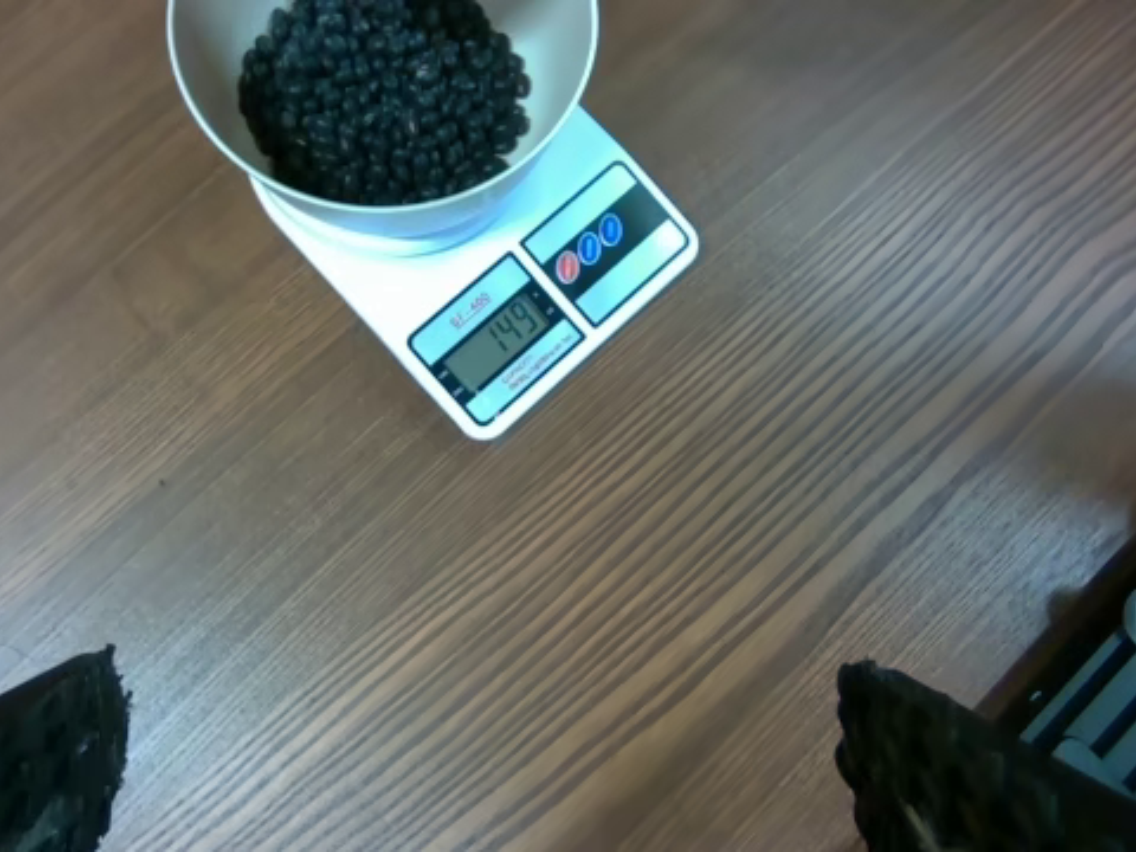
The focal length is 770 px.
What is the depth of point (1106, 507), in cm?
38.4
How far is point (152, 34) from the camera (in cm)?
40.3
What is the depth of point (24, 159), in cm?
38.9
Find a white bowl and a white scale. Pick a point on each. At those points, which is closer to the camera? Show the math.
White bowl: at (209, 55), depth ≈ 31.4 cm
White scale: at (500, 308), depth ≈ 36.4 cm
Compare the depths: 31.4 < 36.4
Answer: white bowl
